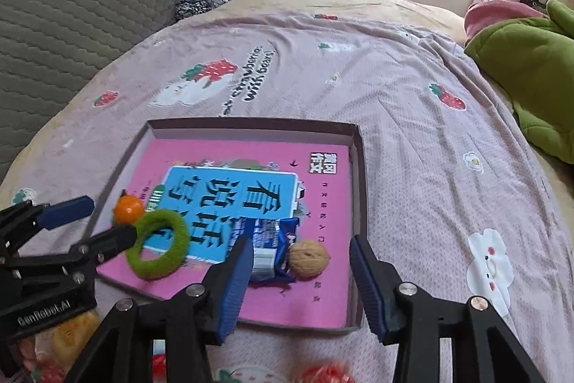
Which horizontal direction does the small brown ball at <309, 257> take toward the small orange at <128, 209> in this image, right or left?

left

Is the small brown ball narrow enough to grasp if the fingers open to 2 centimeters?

nope

